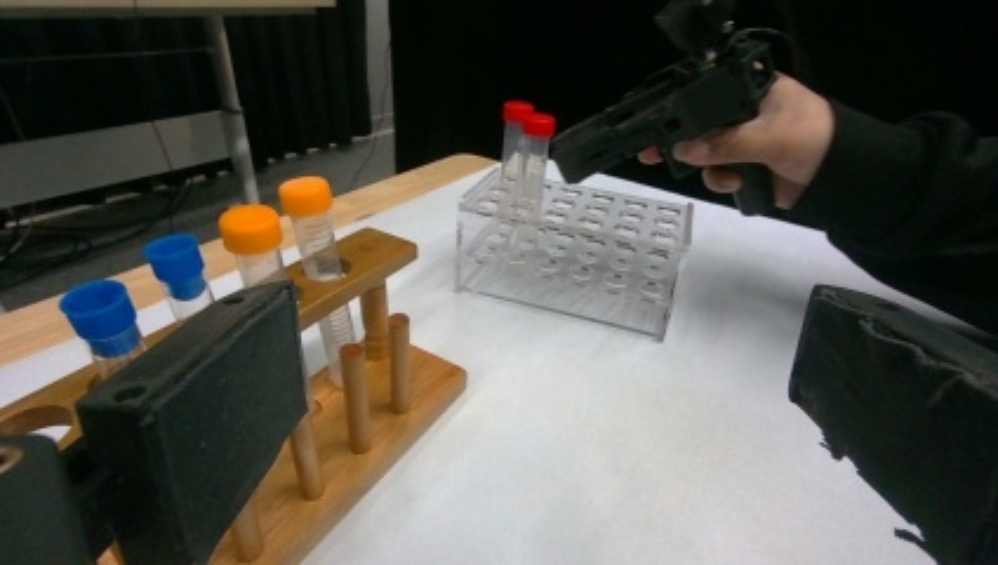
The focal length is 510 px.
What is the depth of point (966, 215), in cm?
29.8
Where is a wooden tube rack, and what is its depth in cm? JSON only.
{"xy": [406, 406], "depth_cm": 25.5}
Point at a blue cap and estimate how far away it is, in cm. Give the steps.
Pixel: (170, 253)
Edge pixels: (164, 235), (194, 294)
Span in the image = √((194 − 164)² + (294 − 235)²) = 66 px
Real span ≈ 2.2 cm
Distance = focal length × real span / span in the image = 510 × 2.2 / 66 = 17.0 cm
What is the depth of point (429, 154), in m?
1.617
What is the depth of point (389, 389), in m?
0.272
